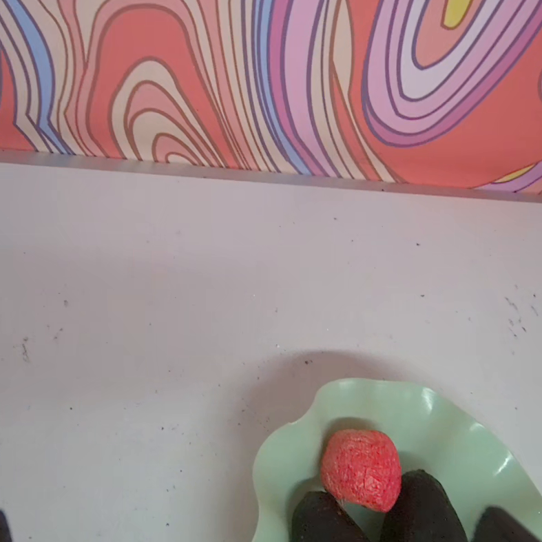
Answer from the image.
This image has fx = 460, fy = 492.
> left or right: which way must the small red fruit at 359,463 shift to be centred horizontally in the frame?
left
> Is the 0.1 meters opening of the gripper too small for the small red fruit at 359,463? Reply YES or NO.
NO
